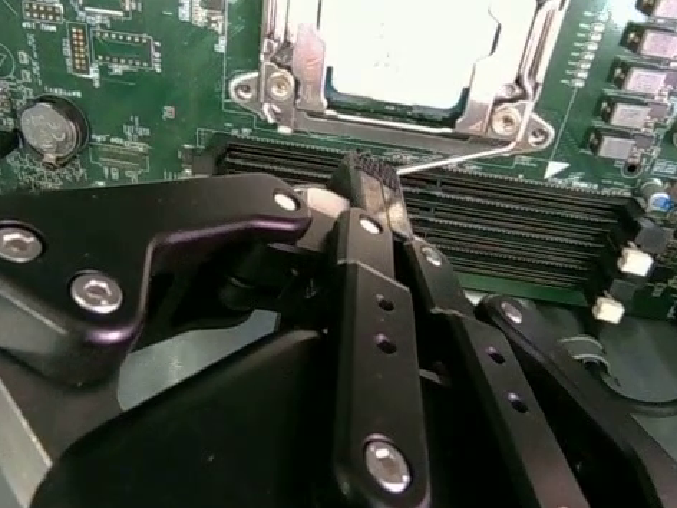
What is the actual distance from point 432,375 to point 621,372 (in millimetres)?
130

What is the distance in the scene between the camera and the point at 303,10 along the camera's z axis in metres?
0.158

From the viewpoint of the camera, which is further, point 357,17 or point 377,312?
point 357,17

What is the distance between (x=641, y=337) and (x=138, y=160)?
0.192 metres

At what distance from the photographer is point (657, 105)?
0.557 feet

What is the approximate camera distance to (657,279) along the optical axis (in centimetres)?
20.5

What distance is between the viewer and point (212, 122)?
18.7cm

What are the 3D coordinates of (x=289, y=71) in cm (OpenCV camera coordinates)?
(-1.5, -5.6, 17.0)

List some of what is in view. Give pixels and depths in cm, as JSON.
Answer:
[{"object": "cpu cover", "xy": [527, 45], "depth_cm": 16.0}, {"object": "thin silver lever", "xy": [474, 152], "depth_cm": 18.3}, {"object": "green motherboard", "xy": [145, 45], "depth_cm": 17.4}]

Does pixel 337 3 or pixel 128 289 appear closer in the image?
pixel 128 289

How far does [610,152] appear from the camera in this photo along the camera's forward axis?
0.570 ft

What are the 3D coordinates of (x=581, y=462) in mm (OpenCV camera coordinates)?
(40, 34, 96)

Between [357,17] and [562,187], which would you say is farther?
[562,187]

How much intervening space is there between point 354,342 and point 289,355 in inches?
0.41

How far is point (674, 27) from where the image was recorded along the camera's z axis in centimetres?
15.8

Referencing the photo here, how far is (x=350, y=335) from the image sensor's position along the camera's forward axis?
0.083m

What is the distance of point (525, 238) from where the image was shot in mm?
197
